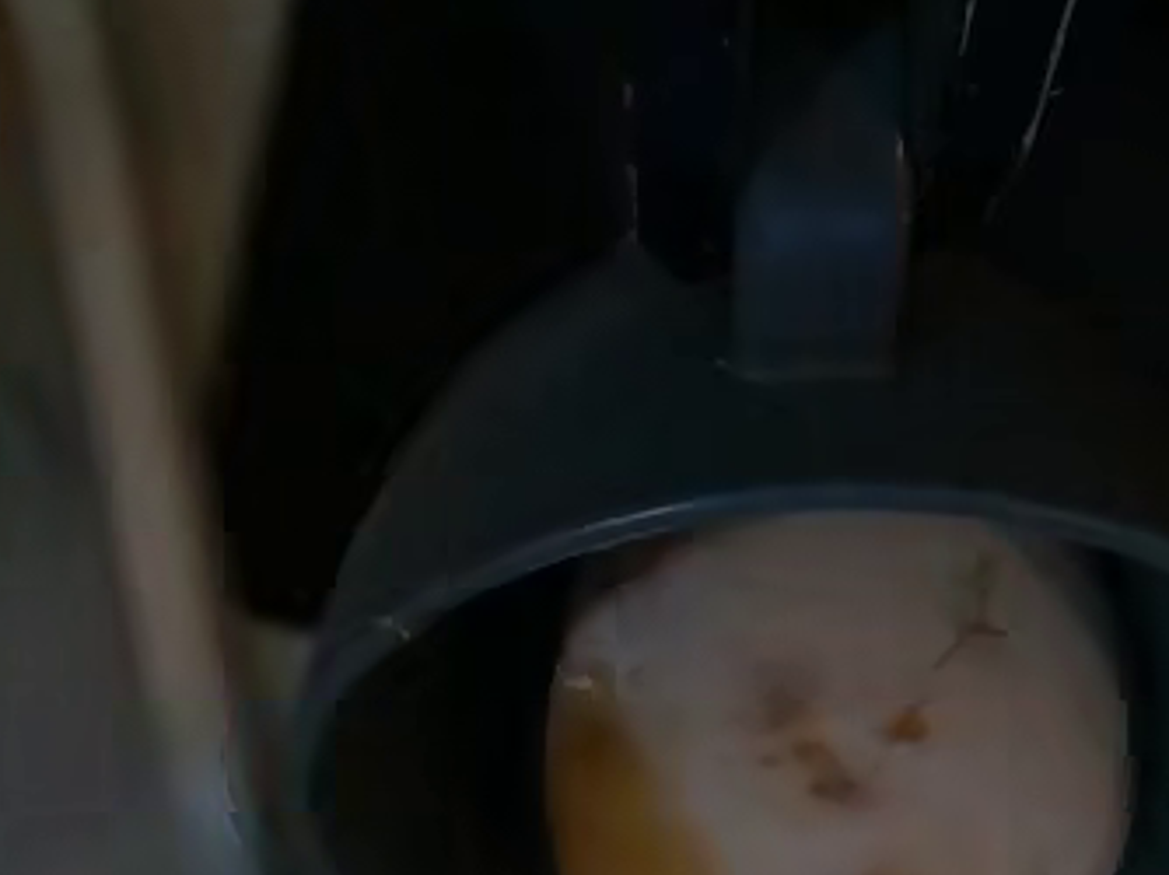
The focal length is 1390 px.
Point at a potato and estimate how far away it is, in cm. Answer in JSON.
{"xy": [838, 778], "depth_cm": 10.1}
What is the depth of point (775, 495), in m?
0.082
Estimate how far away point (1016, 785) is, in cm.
10.4
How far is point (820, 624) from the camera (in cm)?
10.3
